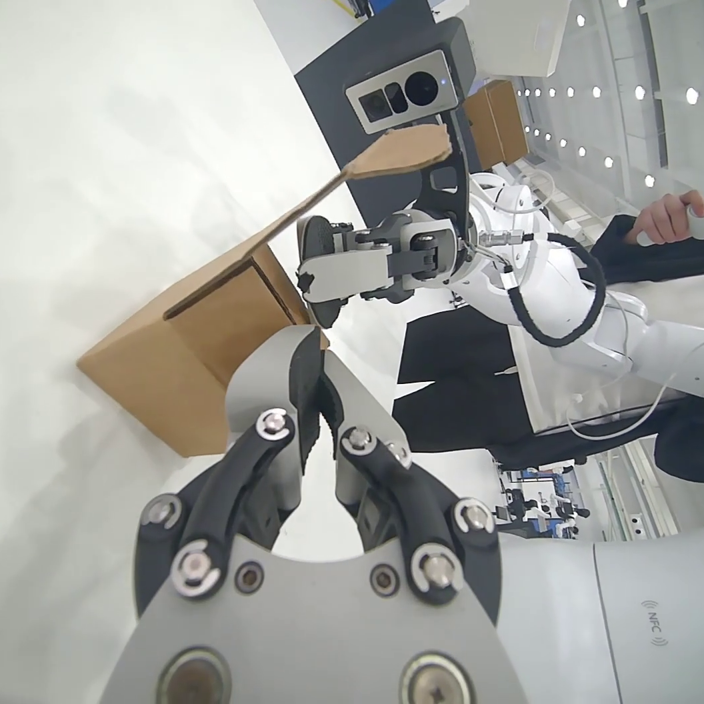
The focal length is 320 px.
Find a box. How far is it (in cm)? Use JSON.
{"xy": [491, 111], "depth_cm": 87.2}
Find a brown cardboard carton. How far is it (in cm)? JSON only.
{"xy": [169, 365], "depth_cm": 13.9}
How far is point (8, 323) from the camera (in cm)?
13.6
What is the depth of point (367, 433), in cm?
9.0
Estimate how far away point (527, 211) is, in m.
0.257
